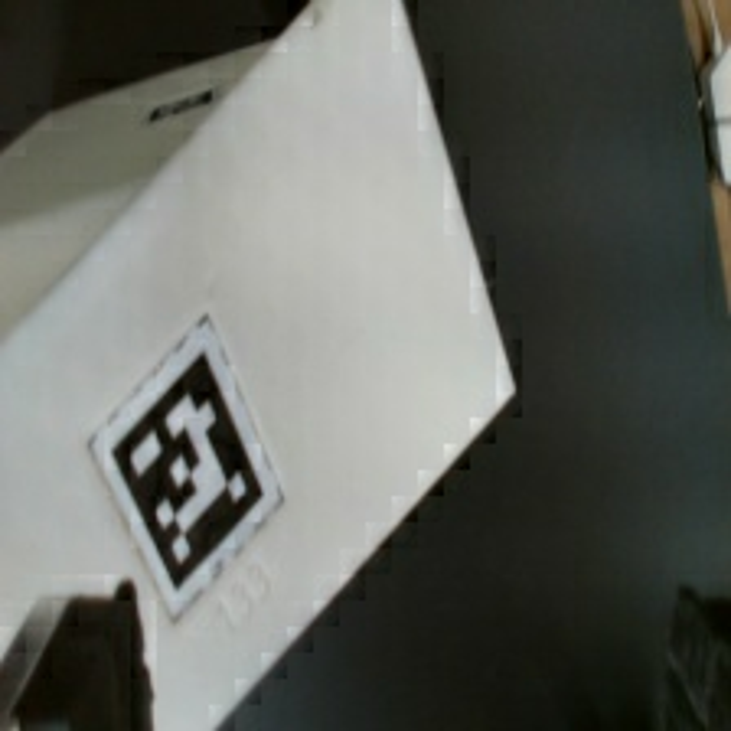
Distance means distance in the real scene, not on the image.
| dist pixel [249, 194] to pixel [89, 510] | 4.5 centimetres |
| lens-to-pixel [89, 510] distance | 9.6 centimetres |
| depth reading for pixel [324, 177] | 9.6 centimetres |
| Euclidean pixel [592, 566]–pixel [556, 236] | 14.8 centimetres |
